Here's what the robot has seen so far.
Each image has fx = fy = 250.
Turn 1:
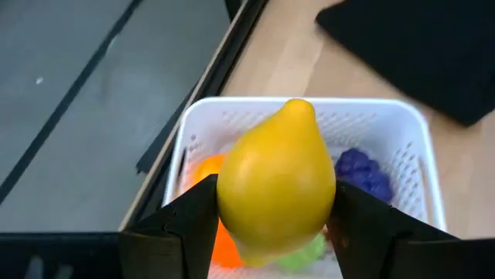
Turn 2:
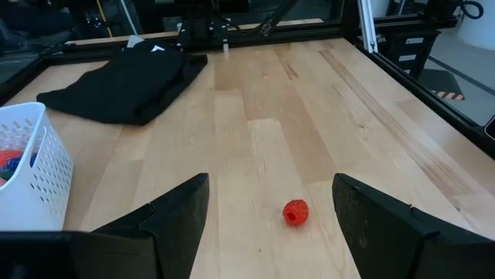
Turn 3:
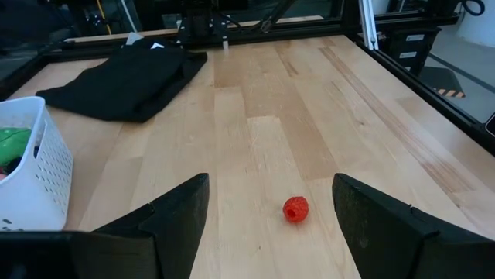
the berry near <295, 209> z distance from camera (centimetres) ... 23
